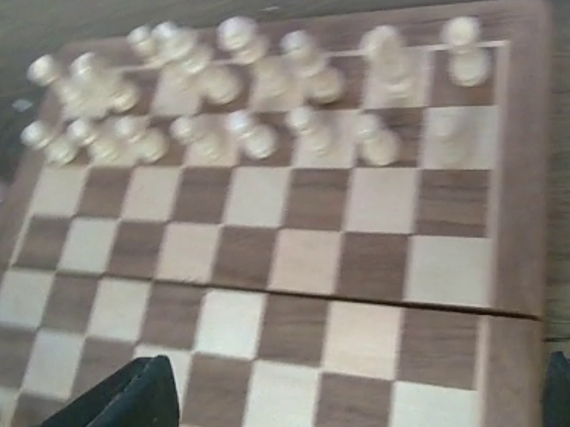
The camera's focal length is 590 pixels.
### Estimate the true distance between pixel <493, 32> and pixel <426, 28>. Report lengths in cm.
3.2 cm

### Estimate the true distance between pixel <29, 18> and pixel <264, 345>. Report lengths in cm.
33.2 cm

### Estimate the true distance between pixel <343, 246> and pixel <29, 373>. Report lengths in cm.
16.8 cm

### Need depth of pixel <493, 32> from the camera. Report lengths in cm.
25.6 cm

### Is the distance from the camera to pixel <29, 18> smaller than the distance from the camera to pixel <426, 28>? Yes or no?
No

### What's the camera's distance to pixel <343, 246> in cm?
25.4 cm

### How far does the camera sit from pixel <264, 345> in cm?
25.5 cm

### How much farther from the camera is pixel <29, 373> than pixel <306, 391> in cm?
6.3 cm

